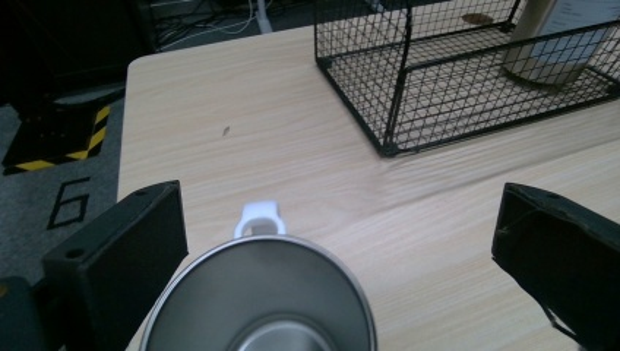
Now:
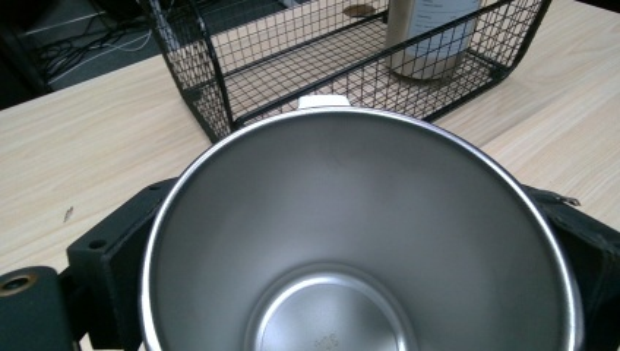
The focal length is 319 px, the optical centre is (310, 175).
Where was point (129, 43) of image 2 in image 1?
[229, 26]
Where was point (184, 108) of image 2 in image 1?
[317, 72]
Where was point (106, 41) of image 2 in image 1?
[209, 22]
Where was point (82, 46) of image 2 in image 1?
[189, 23]
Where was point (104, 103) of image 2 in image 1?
[250, 57]
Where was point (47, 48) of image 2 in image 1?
[161, 21]
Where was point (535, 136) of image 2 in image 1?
out of view
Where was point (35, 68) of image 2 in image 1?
[153, 34]
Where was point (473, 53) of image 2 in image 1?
[591, 69]
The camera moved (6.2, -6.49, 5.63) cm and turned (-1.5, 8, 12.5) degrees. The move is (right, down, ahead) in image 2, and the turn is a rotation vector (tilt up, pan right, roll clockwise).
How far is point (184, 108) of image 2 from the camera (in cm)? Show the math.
Match in image 1: (317, 72)
Lens distortion: small
With the camera's turn undone = (317, 72) rotated by (1.5, -8, -12.5) degrees = (249, 67)
Parallax in x = 249 - 184 = 65 px
Pixels from centre = 249 - 310 = -61 px
Depth = (focal length * move right - pixels from centre * move ahead) / parallax = (319 * 6.2 - (-61) * 5.63) / 65 = (1977.8 - (-343.43)) / 65 = 2321.23 / 65 = 35.7 cm
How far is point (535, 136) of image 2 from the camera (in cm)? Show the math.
Match in image 1: out of view, so can't triangulate
Depth ~ 29.7 cm
